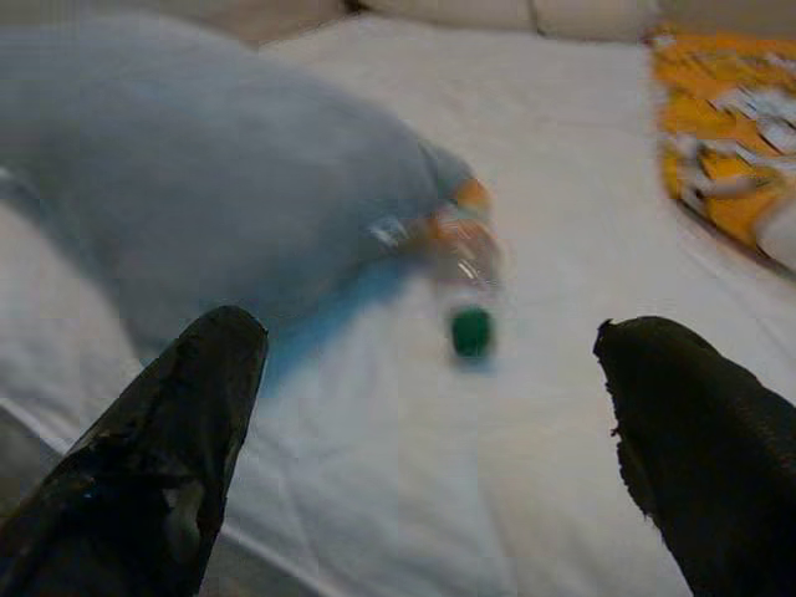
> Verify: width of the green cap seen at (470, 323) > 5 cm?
no
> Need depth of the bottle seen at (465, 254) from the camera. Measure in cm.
Depth: 39.3 cm.
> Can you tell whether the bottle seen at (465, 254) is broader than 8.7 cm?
no
